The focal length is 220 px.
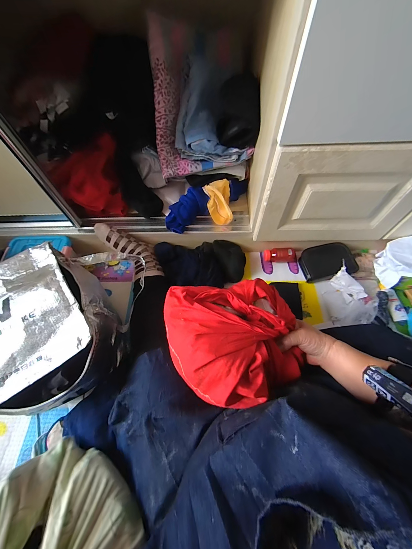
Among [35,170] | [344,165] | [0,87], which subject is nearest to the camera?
[344,165]

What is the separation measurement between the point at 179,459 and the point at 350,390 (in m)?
0.32

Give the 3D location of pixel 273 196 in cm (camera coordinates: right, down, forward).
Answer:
(16.1, -18.6, 52.6)

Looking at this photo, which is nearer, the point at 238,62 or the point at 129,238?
the point at 129,238

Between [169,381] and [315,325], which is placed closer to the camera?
[169,381]

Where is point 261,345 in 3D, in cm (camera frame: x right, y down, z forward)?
(9.9, 12.5, 39.0)

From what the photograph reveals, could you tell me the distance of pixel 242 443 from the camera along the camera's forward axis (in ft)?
0.80

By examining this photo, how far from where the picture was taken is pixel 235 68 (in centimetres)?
76.0

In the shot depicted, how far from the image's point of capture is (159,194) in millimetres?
712

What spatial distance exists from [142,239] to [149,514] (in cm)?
61.1

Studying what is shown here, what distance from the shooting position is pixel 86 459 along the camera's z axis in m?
0.41

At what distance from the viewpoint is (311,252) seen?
69.9 centimetres

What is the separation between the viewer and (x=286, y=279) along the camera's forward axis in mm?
722

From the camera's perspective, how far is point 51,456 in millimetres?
420

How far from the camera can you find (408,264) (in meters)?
0.60

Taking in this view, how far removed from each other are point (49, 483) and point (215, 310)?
16.64 inches

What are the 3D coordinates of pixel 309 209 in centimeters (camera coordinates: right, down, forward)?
(26.9, -16.8, 56.9)

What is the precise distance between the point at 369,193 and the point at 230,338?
1.601 ft

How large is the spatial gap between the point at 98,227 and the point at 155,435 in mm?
545

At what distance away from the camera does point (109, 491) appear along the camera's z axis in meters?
0.38

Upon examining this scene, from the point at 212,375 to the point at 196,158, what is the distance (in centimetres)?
56.1

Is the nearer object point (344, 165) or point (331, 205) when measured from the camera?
point (344, 165)

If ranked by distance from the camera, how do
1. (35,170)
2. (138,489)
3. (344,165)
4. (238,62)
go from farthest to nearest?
(238,62)
(35,170)
(344,165)
(138,489)
